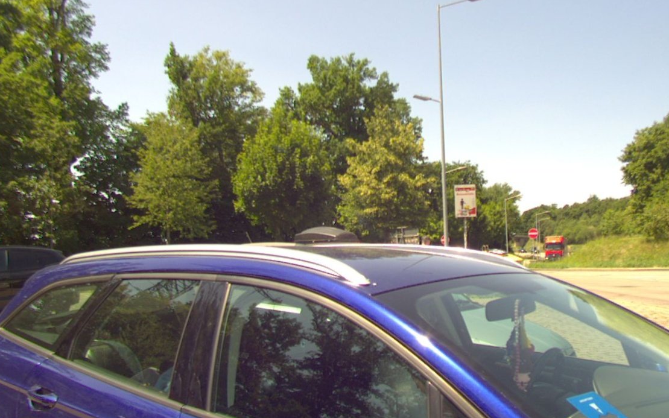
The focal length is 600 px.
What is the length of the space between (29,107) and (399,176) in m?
19.4

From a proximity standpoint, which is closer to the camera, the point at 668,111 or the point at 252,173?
the point at 252,173

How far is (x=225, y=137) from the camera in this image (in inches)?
1841

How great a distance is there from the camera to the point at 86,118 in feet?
123

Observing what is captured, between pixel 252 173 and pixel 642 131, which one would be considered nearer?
pixel 252 173

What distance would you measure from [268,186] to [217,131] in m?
11.3

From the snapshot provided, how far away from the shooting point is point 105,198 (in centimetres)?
4250

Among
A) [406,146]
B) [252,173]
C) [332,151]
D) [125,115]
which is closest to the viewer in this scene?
[406,146]

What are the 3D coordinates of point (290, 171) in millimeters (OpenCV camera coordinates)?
(-2506, -2067, 35084)

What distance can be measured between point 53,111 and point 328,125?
43059mm

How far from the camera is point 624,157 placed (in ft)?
163

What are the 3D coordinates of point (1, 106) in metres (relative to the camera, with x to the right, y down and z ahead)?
(-15.66, -4.65, 29.17)

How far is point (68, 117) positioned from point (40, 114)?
15.5ft

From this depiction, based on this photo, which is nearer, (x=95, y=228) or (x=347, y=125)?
(x=95, y=228)

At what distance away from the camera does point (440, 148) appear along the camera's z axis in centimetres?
2718

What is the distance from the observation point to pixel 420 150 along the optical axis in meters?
24.2

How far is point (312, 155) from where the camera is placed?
36.3 m

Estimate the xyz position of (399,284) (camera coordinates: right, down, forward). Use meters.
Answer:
(0.27, 0.31, 2.49)

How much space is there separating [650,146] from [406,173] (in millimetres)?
30982

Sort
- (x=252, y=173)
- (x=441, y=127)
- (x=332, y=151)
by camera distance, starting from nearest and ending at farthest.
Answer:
(x=441, y=127)
(x=252, y=173)
(x=332, y=151)

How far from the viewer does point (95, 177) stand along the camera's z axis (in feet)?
127

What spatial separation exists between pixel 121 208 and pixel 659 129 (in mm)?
40320

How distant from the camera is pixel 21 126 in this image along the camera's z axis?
2975 cm
